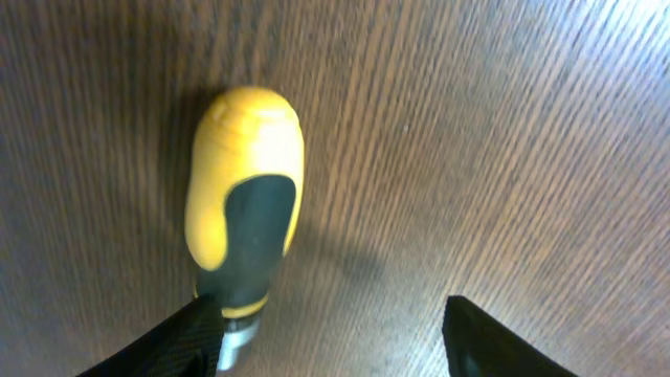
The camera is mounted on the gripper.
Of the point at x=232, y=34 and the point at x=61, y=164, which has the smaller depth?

The point at x=232, y=34.

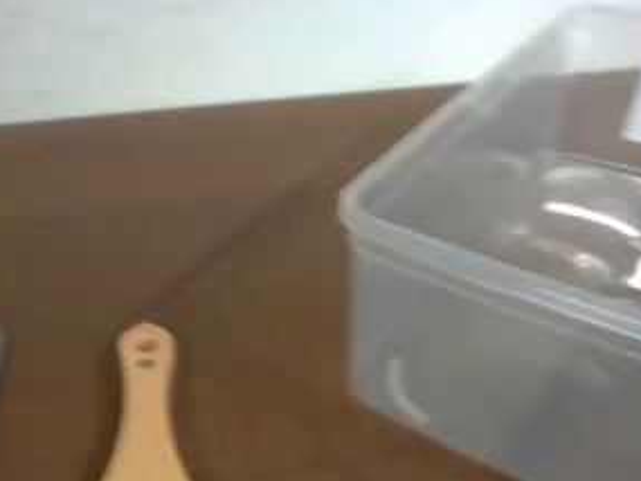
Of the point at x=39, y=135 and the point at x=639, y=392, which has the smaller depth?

The point at x=639, y=392.

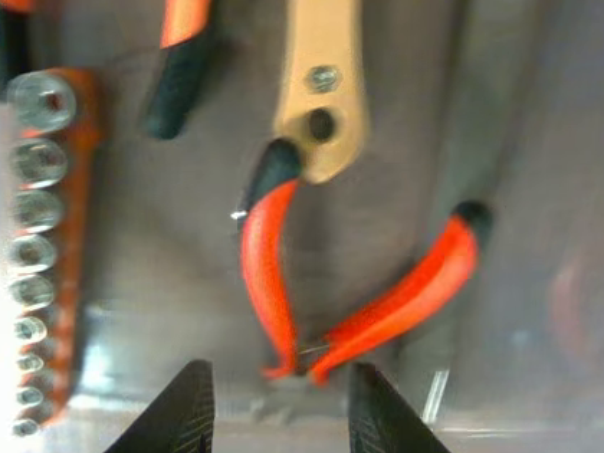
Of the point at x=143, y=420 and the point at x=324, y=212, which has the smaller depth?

The point at x=143, y=420.

